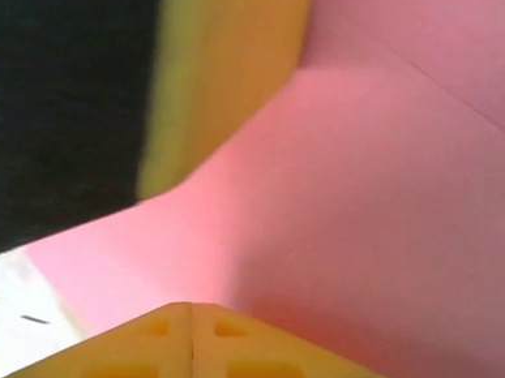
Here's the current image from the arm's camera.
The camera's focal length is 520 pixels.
Operator: Quick one: depth of the sheet located at (427,144), in inches? No need to be exact.
Robot: ~3 inches
Operator: If the gripper were to line up with the sheet located at (427,144), would it shift left or right?
Robot: Right
